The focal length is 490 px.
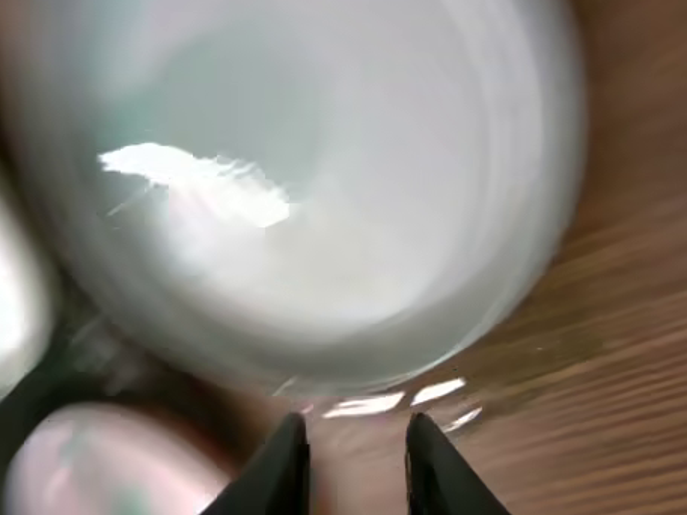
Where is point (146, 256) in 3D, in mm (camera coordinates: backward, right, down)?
(-225, -90, 0)

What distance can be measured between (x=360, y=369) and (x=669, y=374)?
0.379ft

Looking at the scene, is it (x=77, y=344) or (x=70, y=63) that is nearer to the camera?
(x=70, y=63)

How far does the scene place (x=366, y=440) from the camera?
0.228 m

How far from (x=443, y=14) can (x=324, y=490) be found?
0.224 metres

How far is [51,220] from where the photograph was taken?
23.6 cm

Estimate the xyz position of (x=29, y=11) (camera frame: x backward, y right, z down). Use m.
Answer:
(-0.197, -0.126, -0.099)

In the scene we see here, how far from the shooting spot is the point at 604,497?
0.649 feet

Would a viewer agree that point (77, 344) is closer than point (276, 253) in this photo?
No

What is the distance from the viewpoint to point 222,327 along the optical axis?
228 millimetres

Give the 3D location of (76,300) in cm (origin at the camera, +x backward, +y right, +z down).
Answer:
(-25.3, -13.7, 2.2)

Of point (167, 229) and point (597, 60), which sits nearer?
point (597, 60)

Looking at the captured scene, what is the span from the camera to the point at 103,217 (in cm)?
22.6

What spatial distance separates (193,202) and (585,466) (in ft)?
0.633

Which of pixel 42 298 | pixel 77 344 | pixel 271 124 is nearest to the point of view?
pixel 271 124

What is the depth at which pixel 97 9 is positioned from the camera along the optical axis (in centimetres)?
18.7

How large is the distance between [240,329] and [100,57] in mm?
126

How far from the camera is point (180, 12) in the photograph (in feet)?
0.558

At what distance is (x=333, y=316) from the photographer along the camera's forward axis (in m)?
0.202

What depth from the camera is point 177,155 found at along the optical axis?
197 millimetres

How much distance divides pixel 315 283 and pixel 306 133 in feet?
0.197

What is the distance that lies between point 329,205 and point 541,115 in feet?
0.258

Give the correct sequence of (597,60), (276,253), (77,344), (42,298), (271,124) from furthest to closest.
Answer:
(77,344)
(42,298)
(276,253)
(271,124)
(597,60)
